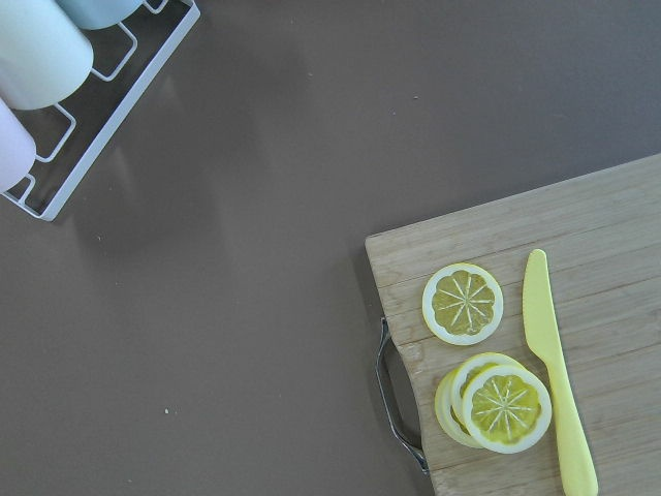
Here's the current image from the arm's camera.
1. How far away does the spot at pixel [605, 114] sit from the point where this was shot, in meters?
Roughly 0.377 meters.
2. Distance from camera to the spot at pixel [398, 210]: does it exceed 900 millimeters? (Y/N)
N.
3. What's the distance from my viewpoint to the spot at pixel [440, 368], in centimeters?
Roughly 34.3 centimeters.
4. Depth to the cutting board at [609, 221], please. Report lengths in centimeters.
Roughly 35.0 centimeters.
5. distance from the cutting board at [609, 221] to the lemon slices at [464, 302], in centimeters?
Roughly 12.3 centimeters.
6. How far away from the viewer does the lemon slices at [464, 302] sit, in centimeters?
Roughly 34.6 centimeters.
